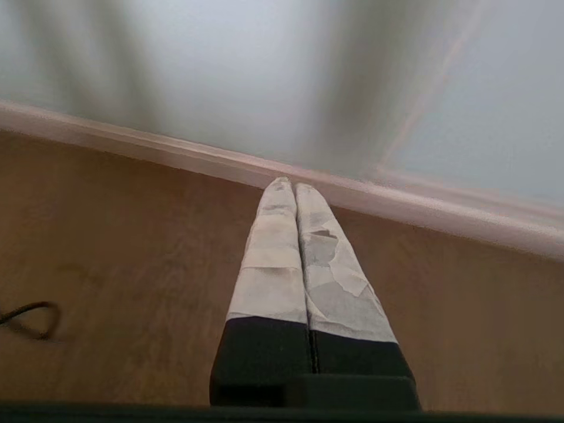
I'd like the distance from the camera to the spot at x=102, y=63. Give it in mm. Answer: Looks like 570 mm.
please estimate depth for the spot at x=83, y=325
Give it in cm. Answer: Maybe 64.1 cm.
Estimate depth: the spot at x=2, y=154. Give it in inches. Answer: Maybe 29.6 in.
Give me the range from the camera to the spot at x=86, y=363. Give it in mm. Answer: It's 618 mm away.
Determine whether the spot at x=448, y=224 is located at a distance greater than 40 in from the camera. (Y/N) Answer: N.
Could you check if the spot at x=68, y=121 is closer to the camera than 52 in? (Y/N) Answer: Y.
